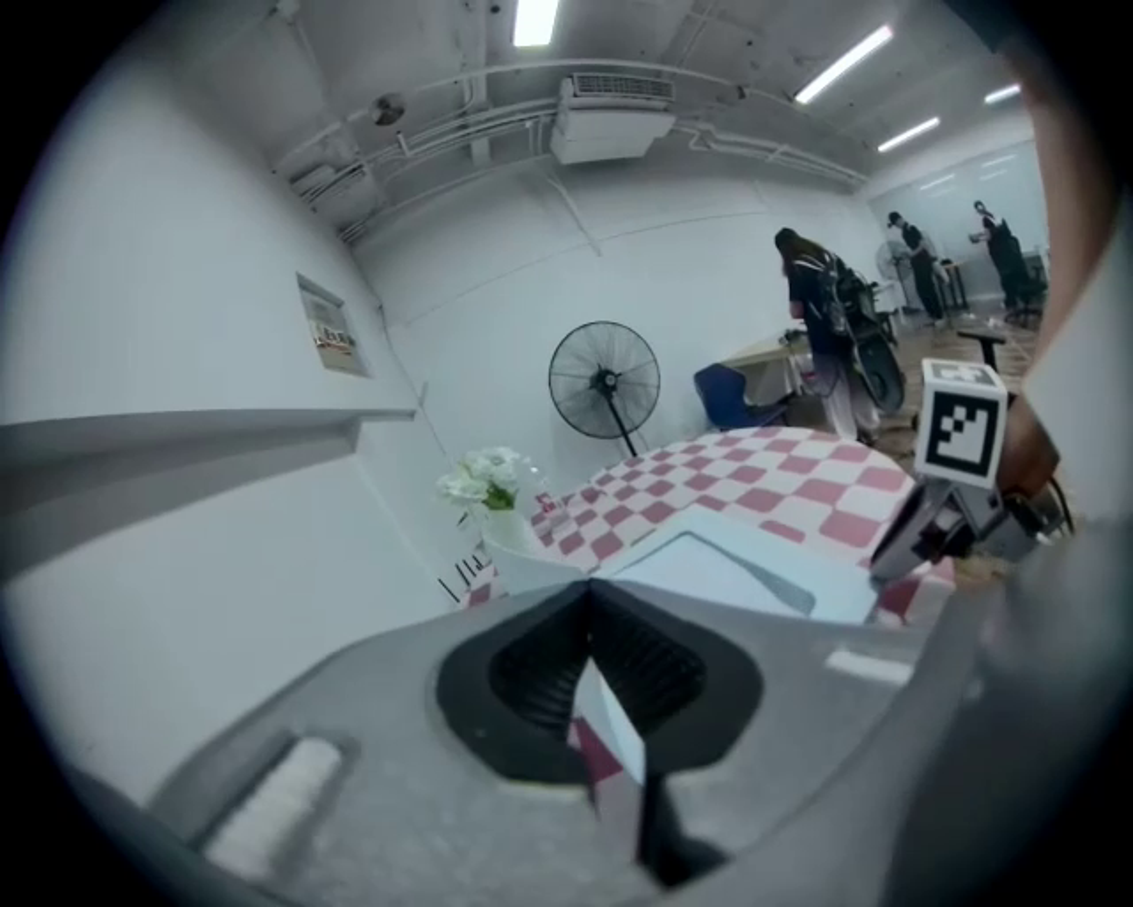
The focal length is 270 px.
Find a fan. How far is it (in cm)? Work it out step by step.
Pixel: (604, 379)
Opposite edges: (582, 433), (626, 328)
Size in pixels = sqrt((626 - 582)^2 + (433 - 328)^2) = 114 px
True size ≈ 73.6 cm
Depth = focal length * true size / size in pixels = 270 * 73.6 / 114 = 174.3 cm
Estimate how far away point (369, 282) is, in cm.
150.3
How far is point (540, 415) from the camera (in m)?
1.897
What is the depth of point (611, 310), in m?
1.903
